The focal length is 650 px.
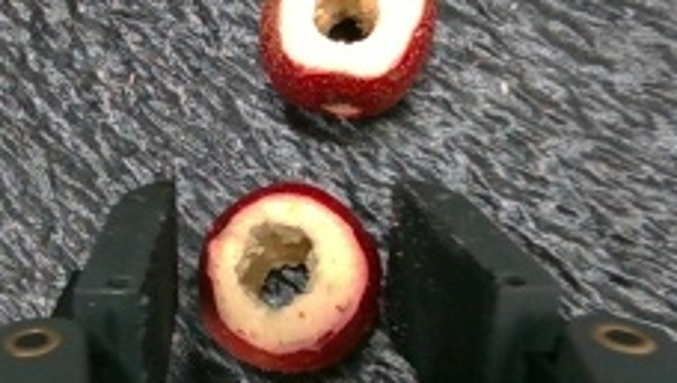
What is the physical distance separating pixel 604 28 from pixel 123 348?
100 mm

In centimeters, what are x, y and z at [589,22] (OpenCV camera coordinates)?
(4.4, -3.0, 12.3)

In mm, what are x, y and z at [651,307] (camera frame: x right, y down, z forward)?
(48, 18, 111)

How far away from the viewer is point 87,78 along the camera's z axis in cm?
12.8

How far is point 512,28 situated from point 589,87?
0.02 m

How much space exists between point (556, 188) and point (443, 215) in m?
0.04

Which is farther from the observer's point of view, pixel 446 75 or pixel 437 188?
pixel 446 75

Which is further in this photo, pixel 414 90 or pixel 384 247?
pixel 414 90

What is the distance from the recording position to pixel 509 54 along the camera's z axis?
0.410 feet

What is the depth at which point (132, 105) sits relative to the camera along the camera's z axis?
127mm

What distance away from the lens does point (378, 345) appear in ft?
0.38

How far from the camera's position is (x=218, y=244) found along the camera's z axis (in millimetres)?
102

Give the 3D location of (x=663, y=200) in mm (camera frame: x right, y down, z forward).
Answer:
(52, 1, 115)

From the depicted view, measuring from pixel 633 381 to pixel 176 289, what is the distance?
63mm

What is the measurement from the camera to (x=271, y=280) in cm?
11.4

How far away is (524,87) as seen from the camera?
0.405ft

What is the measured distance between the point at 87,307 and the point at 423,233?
4.4 cm

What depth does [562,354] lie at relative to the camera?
7.0 centimetres

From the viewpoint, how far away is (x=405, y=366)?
0.11 m

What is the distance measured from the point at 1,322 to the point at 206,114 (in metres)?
0.06

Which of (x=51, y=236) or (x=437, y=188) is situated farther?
(x=51, y=236)
